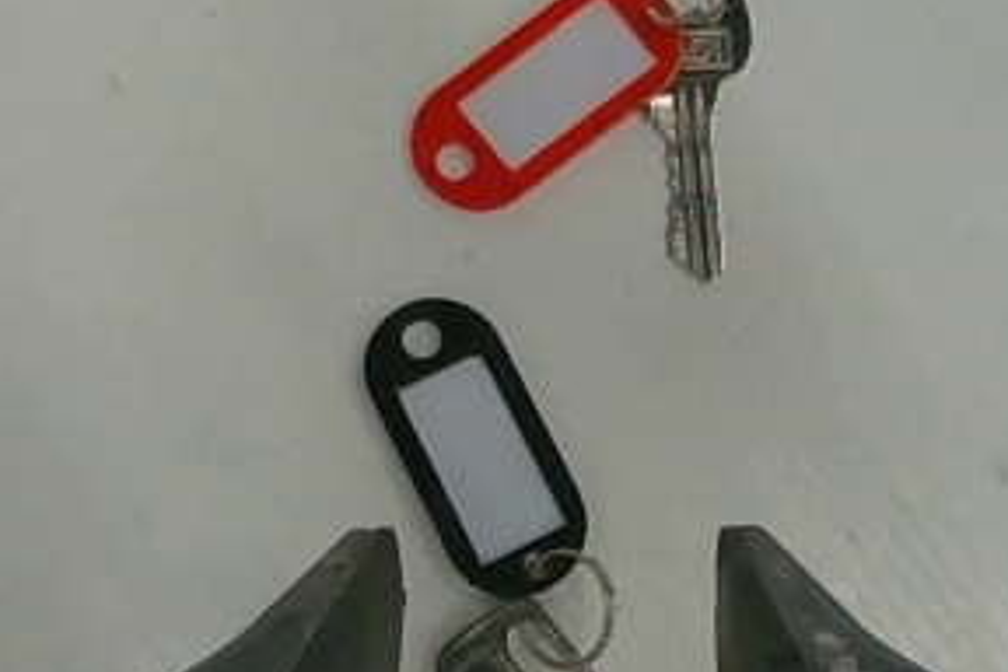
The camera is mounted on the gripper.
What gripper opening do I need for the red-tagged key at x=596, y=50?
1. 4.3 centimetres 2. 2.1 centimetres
2
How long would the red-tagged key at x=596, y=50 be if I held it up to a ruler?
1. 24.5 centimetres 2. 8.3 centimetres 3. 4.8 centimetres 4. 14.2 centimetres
3
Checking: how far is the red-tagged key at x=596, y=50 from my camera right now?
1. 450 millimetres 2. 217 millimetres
2
